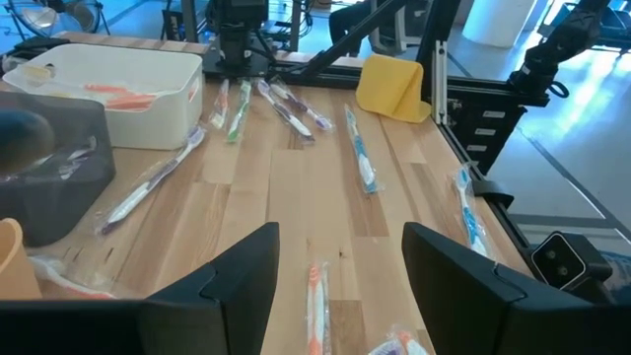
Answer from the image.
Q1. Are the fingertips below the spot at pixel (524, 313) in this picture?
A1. No.

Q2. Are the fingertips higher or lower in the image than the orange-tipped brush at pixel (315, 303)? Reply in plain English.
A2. The fingertips are higher in the image.

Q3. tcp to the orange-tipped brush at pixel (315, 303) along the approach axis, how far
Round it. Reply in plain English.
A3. In the gripper's forward direction, the gap from the tips to the orange-tipped brush at pixel (315, 303) measures 0.12 metres.

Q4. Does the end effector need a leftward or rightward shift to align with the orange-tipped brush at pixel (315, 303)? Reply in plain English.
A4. The lateral correction needed for the orange-tipped brush at pixel (315, 303) is to the left.

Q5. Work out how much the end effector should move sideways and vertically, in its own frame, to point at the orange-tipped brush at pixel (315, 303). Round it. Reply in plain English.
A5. To center the orange-tipped brush at pixel (315, 303) on the tool axis, the gripper moves 0.01 metres to the left and 0.14 metres down.

